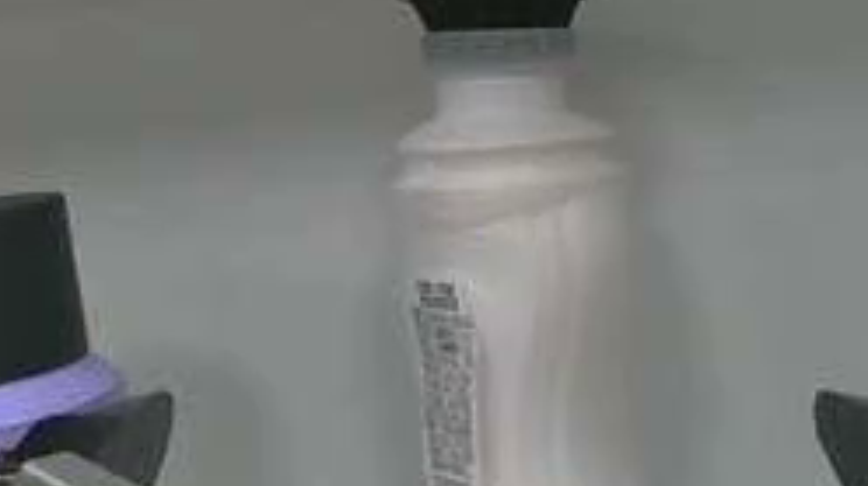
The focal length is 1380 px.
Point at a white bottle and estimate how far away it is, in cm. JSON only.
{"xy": [509, 180], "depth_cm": 22.1}
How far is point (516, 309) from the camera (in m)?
0.219
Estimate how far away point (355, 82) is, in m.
0.271
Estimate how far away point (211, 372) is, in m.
0.279
